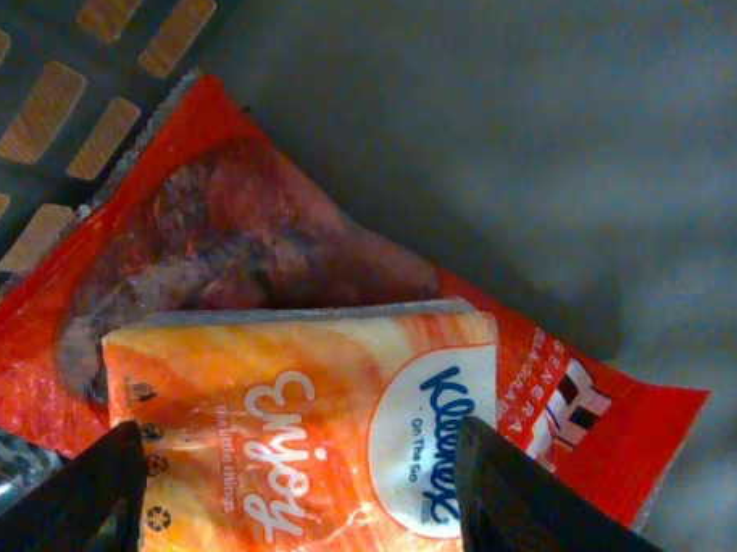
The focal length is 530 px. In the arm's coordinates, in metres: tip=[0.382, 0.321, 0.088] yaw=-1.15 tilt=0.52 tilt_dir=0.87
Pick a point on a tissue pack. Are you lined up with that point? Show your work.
Tissue pack: pixel (302, 431)
Where the gripper would land: (298, 447)
Offset right in the image ≈ 0.001 m
Offset up in the image ≈ 0.004 m
Image right, in the arm's axes = (cos(yaw), sin(yaw)) = (cos(-1.15), sin(-1.15)) = (0.408, -0.913)
Image up, in the arm's axes = (-sin(yaw), cos(yaw)) = (0.913, 0.408)
Move = offset right * image right + offset up * image up = 0.001 * (0.408, -0.913) + 0.004 * (0.913, 0.408) = (0.004, 0.001) m
Target = tip + move = (0.382, 0.321) + (0.004, 0.001) = (0.386, 0.322) m
Length of the move = sqrt(0.004^2 + 0.001^2) = 0.004 m
Lined up (within 0.02 m)? 0.004 < 0.02, so yes
